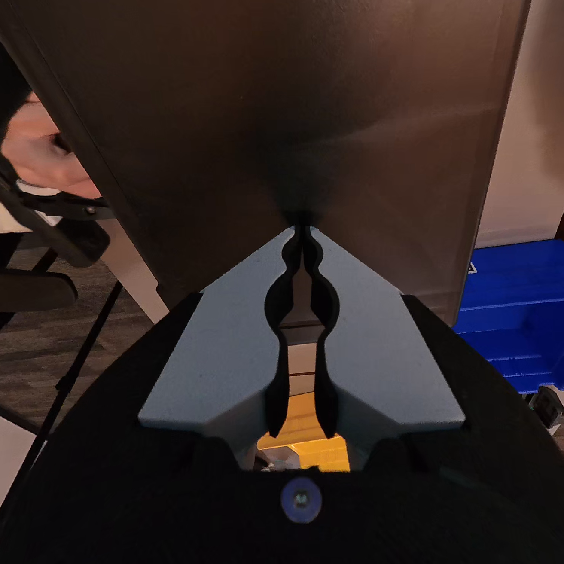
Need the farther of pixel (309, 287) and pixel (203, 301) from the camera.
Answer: Pixel (309, 287)
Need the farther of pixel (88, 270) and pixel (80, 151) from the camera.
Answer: Pixel (88, 270)
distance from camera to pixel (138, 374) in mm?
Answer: 75 mm
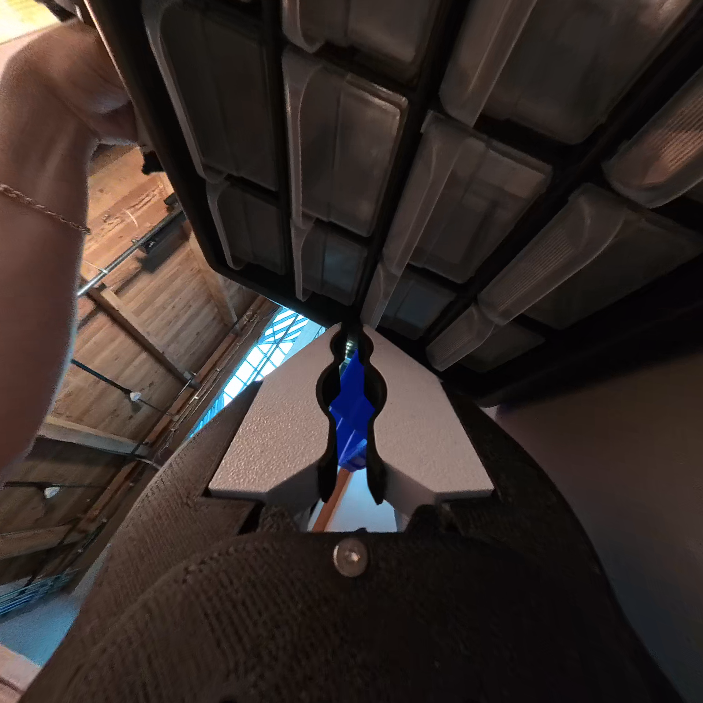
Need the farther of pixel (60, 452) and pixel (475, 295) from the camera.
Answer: Pixel (60, 452)
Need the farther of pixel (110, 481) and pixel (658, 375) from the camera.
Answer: Pixel (110, 481)
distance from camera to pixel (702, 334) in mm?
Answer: 90 mm
